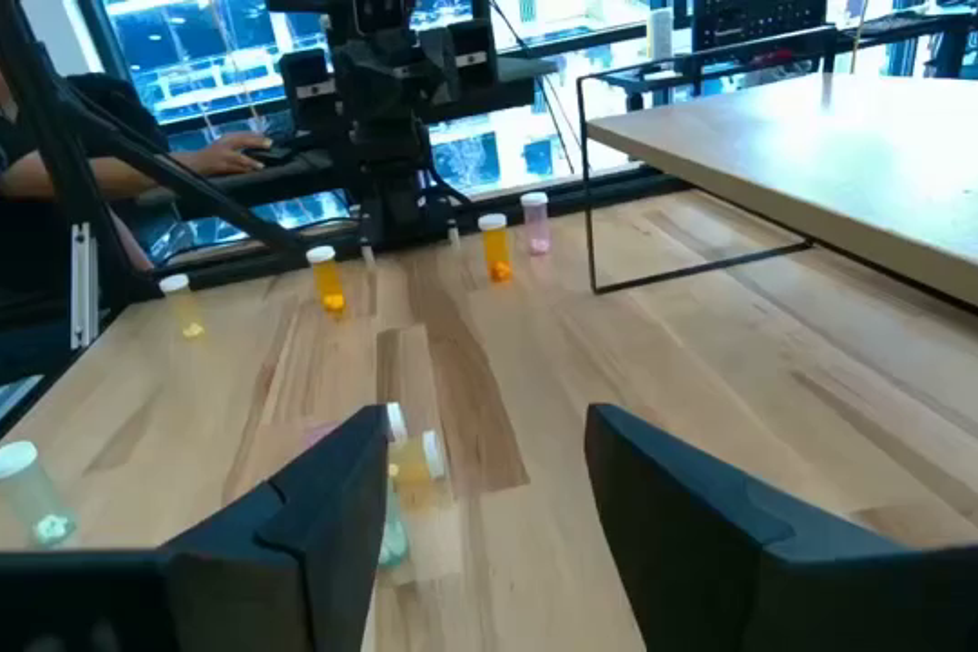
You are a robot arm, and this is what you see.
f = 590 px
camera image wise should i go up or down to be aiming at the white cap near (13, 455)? down
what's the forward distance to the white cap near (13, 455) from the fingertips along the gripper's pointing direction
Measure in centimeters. approx. 19 centimetres
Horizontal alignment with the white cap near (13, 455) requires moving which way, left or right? left
